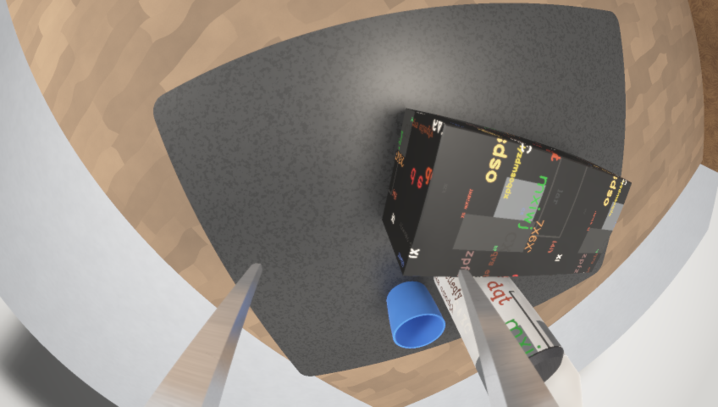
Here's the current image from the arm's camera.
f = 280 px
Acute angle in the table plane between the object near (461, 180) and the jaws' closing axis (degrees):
8 deg
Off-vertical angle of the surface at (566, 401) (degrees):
24 deg
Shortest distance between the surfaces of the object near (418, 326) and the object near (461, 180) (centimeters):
6 cm
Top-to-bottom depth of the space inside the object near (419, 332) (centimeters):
4 cm
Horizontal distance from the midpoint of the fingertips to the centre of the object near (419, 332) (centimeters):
13 cm
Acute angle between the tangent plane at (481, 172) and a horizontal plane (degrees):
0 deg
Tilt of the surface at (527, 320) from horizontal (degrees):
90 deg
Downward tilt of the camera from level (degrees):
65 deg
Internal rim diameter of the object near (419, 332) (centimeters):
4 cm
